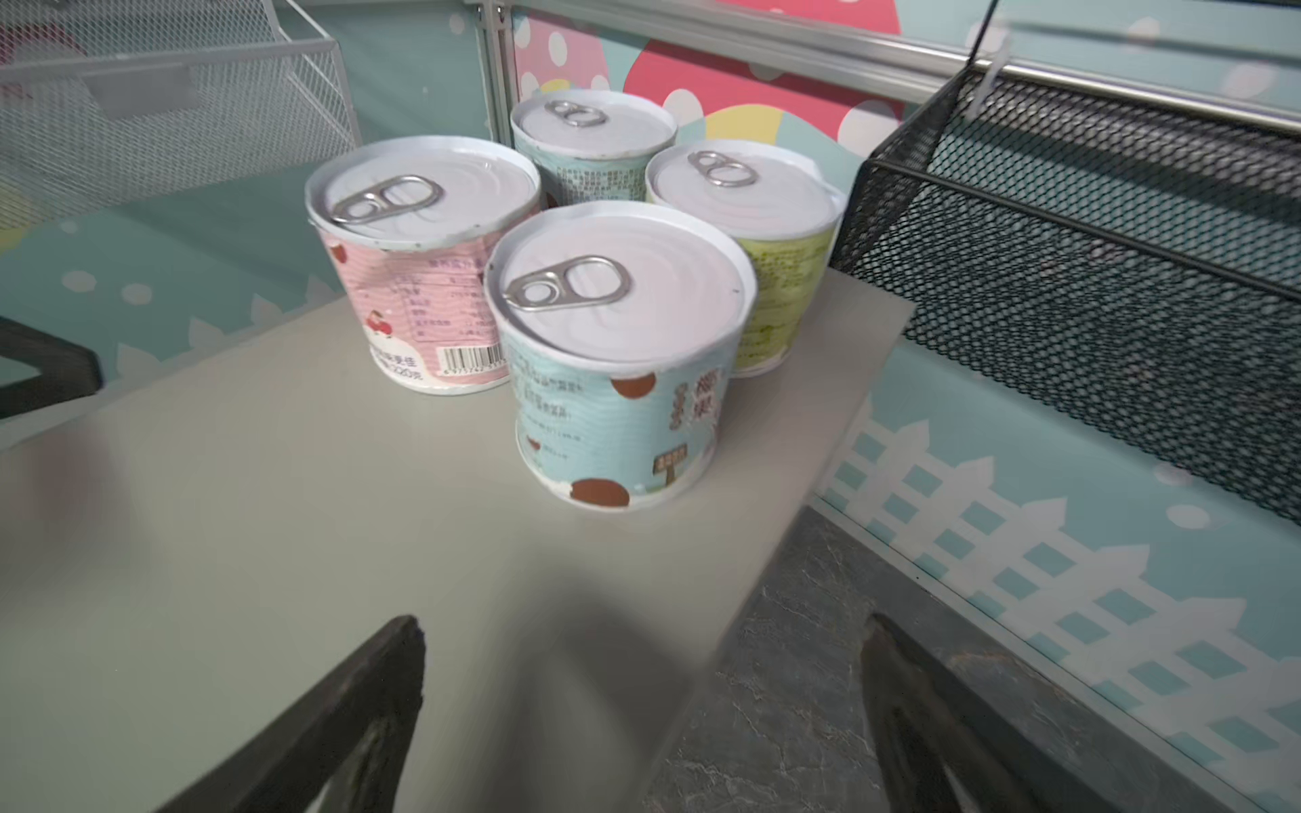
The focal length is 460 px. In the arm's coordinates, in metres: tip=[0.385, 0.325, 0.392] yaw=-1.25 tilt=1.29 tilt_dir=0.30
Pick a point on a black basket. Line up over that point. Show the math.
Black basket: at (1081, 230)
Spot straight below the gripper: (626, 693)
Error right in the picture ≈ 0.174 m
Error up in the picture ≈ 0.134 m
Picture right, in the arm's axes = (cos(yaw), sin(yaw)) = (cos(-1.25), sin(-1.25)) = (0.315, -0.949)
Picture up, in the arm's axes = (-sin(yaw), cos(yaw)) = (0.949, 0.315)
Move = error right · picture right + error up · picture up = 0.174 · (0.315, -0.949) + 0.134 · (0.949, 0.315) = (0.182, -0.123) m
New position = tip + move = (0.385, 0.325) + (0.182, -0.123) = (0.567, 0.202) m
Length of the move = √(0.182² + (-0.123)²) = 0.220 m
Lined up before moving (within 0.02 m)? 0.220 ≥ 0.02, so no
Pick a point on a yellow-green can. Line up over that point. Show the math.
Yellow-green can: at (752, 188)
Spot straight below the gripper: (626, 693)
Error right in the picture ≈ 0.042 m
Error up in the picture ≈ 0.139 m
Picture right, in the arm's axes = (cos(yaw), sin(yaw)) = (cos(-1.25), sin(-1.25)) = (0.315, -0.949)
Picture up, in the arm's axes = (-sin(yaw), cos(yaw)) = (0.949, 0.315)
Move = error right · picture right + error up · picture up = 0.042 · (0.315, -0.949) + 0.139 · (0.949, 0.315) = (0.145, 0.004) m
New position = tip + move = (0.385, 0.325) + (0.145, 0.004) = (0.530, 0.329) m
Length of the move = √(0.145² + 0.004²) = 0.145 m
Lined up before moving (within 0.02 m)? 0.145 ≥ 0.02, so no
